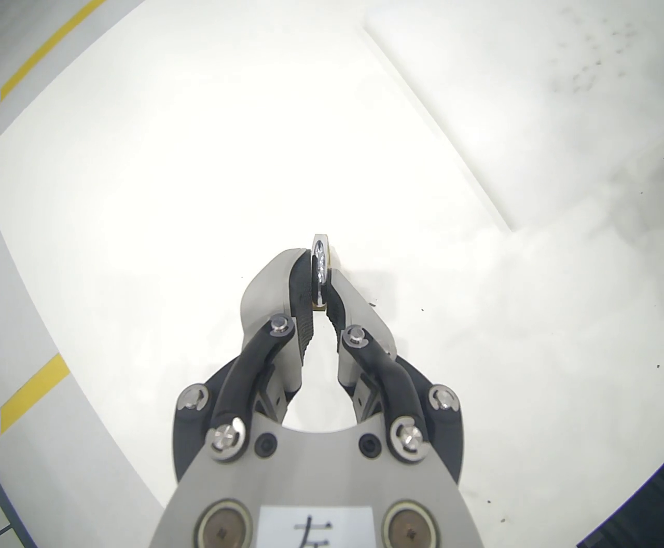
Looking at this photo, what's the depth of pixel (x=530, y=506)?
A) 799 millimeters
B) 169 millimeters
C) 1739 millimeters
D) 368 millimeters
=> B
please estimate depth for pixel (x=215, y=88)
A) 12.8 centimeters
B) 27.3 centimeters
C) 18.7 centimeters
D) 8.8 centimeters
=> C
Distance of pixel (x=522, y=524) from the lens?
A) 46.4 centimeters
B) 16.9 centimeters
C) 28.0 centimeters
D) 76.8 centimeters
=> B
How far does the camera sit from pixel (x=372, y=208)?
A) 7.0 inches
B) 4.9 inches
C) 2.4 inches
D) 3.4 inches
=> A
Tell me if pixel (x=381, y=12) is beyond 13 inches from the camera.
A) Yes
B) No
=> B
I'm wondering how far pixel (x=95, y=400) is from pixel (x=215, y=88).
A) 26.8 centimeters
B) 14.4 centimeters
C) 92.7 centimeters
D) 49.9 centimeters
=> A
